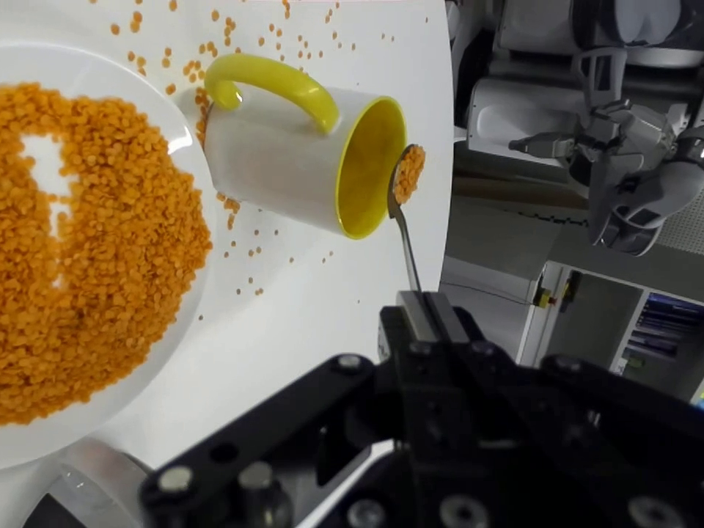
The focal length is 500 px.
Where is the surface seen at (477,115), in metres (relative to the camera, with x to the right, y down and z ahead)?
(0.432, -0.516, 1.771)

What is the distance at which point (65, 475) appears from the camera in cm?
25.0

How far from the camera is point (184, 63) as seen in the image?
26.5 cm

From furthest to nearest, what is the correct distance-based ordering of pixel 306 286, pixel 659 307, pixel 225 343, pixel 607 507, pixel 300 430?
pixel 659 307 → pixel 306 286 → pixel 225 343 → pixel 300 430 → pixel 607 507

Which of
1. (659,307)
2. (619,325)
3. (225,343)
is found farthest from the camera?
(619,325)

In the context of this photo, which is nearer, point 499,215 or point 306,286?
point 306,286

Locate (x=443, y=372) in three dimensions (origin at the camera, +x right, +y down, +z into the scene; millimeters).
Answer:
(20, 24, 114)

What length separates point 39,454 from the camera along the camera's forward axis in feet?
0.76

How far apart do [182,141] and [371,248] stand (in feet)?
1.04

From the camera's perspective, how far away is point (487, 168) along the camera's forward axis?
2654 millimetres

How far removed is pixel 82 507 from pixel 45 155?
175 mm

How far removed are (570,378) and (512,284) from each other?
2194mm

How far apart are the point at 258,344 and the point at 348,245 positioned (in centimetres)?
14.6

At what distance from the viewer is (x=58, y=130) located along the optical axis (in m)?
0.21

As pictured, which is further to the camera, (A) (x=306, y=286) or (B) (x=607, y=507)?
(A) (x=306, y=286)

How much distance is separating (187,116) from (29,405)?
0.549 ft

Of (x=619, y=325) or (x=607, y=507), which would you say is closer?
(x=607, y=507)

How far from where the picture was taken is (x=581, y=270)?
2249mm

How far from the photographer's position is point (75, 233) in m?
0.23

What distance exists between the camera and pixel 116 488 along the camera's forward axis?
0.732ft

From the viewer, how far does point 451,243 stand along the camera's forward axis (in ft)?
7.96

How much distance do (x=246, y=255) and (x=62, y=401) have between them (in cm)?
15.5

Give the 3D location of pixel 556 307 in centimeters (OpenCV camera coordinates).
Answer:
(98.0, 21.0, 247.2)
